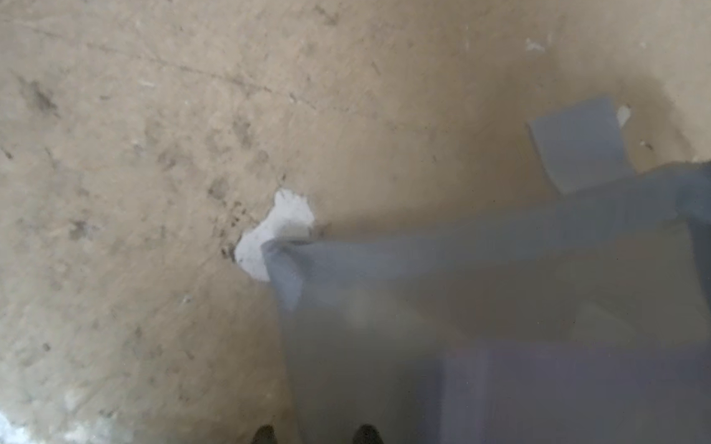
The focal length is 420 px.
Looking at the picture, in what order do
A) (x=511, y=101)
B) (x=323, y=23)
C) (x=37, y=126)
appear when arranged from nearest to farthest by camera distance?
(x=37, y=126) < (x=323, y=23) < (x=511, y=101)

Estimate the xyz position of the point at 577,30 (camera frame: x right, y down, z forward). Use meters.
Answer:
(0.065, -0.053, 0.131)

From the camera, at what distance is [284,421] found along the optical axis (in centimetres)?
10.0

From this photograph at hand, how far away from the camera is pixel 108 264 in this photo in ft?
0.276

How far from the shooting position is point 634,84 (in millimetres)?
140

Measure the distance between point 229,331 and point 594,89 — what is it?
12.4 cm

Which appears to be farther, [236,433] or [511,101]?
[511,101]

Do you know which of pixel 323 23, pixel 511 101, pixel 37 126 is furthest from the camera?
pixel 511 101

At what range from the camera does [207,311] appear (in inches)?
3.62

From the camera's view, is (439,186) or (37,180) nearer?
(37,180)

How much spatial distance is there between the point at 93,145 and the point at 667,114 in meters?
0.168

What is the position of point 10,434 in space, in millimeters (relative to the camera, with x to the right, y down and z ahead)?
(-69, 40, 78)

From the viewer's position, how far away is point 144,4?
85mm

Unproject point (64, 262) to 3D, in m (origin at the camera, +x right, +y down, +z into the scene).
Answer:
(-0.060, 0.008, 0.081)

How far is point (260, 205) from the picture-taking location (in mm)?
96

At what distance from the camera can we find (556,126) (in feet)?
0.422

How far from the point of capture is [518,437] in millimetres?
117

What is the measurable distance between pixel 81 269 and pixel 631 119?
0.520 ft

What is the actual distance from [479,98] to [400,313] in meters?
0.059

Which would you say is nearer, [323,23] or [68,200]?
[68,200]

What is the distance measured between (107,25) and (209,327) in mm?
64

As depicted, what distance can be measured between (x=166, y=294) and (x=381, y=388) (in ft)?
0.181

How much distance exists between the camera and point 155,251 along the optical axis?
3.44 inches
